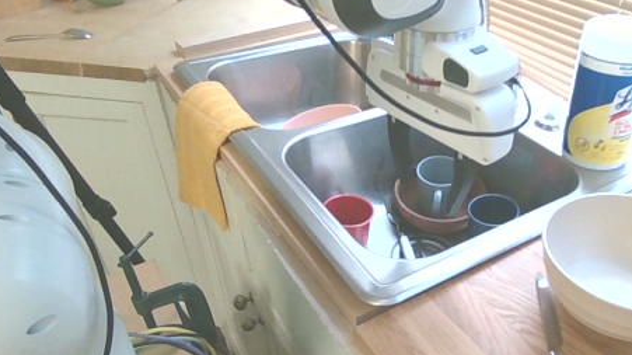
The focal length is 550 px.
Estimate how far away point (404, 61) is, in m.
0.548
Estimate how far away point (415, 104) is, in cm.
60.0
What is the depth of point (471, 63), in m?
0.508
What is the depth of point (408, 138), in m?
0.661
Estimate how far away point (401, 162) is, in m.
0.671
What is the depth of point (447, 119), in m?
0.574
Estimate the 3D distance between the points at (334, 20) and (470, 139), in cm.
18.2
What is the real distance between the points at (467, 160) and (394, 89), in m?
0.116
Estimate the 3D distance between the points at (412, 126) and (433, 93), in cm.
8.7
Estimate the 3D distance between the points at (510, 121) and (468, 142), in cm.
4.9
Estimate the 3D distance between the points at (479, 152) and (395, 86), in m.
0.127
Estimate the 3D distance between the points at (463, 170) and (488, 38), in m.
0.139
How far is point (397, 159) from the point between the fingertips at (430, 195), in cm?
6.1
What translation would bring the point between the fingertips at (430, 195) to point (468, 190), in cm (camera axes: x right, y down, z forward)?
4.0, -0.6, -4.7
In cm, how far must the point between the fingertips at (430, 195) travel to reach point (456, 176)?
7.2
